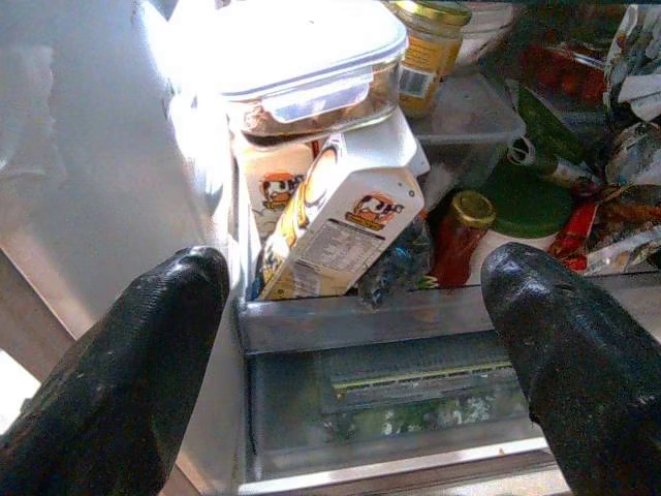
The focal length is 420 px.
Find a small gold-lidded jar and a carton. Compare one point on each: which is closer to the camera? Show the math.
Small gold-lidded jar: pixel (459, 233), depth ≈ 36.6 cm
Carton: pixel (341, 222), depth ≈ 32.0 cm
Depths: 32.0 < 36.6
Closer: carton
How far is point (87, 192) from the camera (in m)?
0.13
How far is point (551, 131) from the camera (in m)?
0.38
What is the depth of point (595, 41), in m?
0.39
